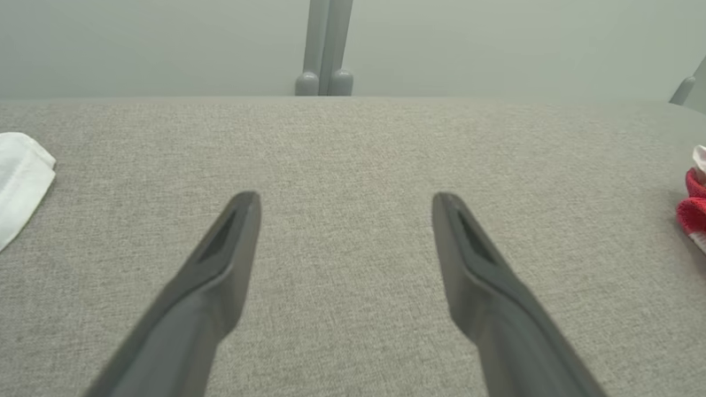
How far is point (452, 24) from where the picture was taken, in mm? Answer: About 706 mm from the camera.
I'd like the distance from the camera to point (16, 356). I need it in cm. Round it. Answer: Around 15 cm.
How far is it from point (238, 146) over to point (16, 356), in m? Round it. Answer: I'd say 0.16 m.
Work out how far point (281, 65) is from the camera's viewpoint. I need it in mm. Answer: Looks like 629 mm.
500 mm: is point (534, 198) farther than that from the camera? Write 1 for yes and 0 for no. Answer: 0
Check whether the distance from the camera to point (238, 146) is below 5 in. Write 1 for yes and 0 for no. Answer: 0
